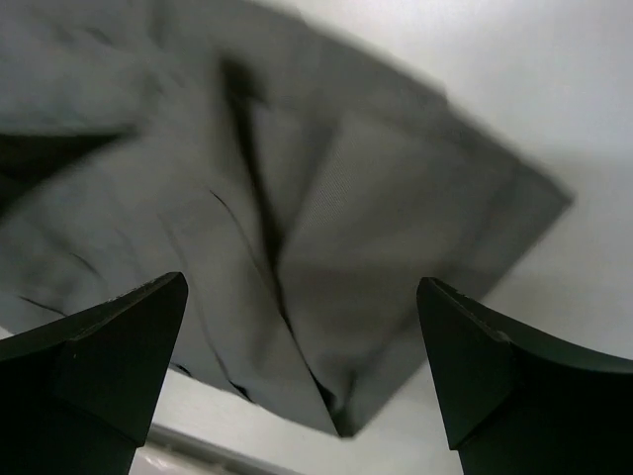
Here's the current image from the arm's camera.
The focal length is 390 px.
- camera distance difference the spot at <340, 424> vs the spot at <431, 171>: 7 centimetres
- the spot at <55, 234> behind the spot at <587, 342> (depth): 7 centimetres
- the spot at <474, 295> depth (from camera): 19 centimetres
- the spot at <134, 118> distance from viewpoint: 20 centimetres
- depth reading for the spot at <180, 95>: 19 centimetres
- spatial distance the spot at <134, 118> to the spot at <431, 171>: 15 centimetres
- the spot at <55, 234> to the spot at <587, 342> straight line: 30 centimetres
